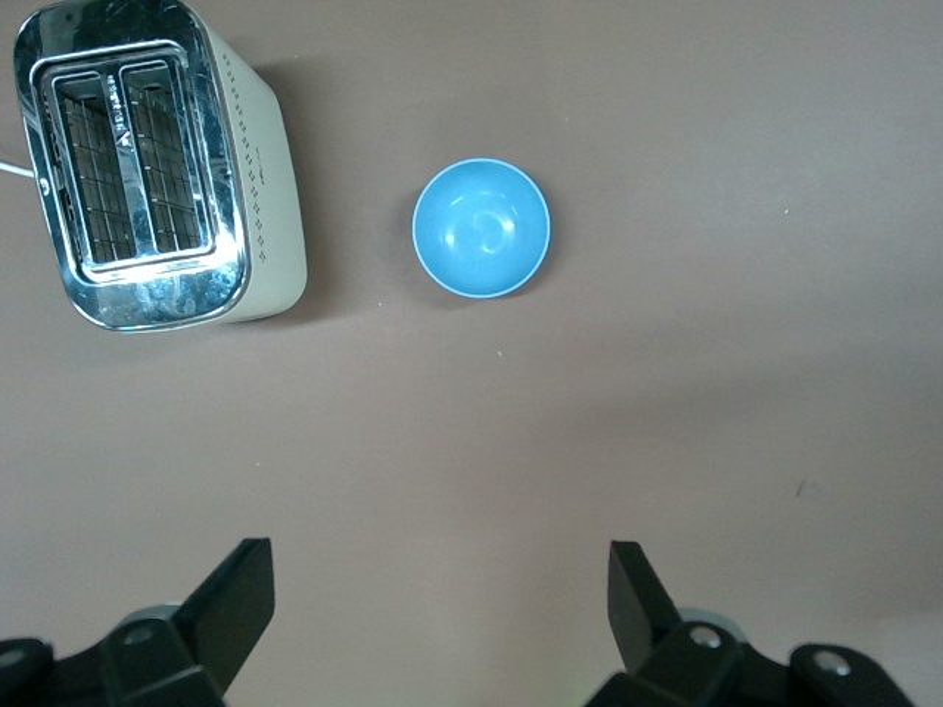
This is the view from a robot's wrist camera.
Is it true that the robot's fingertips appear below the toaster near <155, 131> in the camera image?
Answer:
yes
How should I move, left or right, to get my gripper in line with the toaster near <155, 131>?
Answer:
left
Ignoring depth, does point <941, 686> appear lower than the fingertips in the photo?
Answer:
yes
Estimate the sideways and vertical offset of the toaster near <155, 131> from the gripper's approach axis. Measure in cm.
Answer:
left by 24.5cm and up by 21.8cm
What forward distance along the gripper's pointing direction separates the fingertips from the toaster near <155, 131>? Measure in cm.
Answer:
30.5cm
